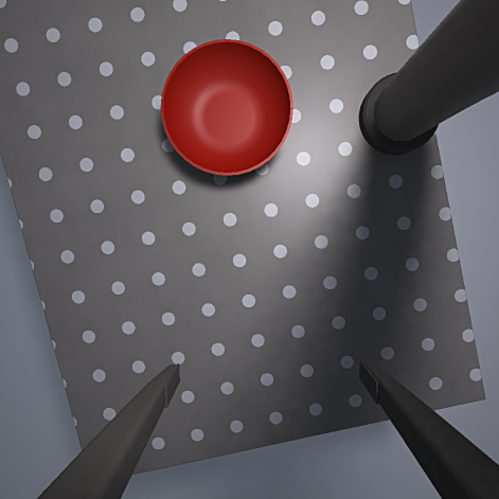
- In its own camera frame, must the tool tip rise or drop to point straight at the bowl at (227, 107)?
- Up
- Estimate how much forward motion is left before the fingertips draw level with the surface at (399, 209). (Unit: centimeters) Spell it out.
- Twenty-six centimetres
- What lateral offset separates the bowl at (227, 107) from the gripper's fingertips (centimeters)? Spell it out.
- Left four centimetres
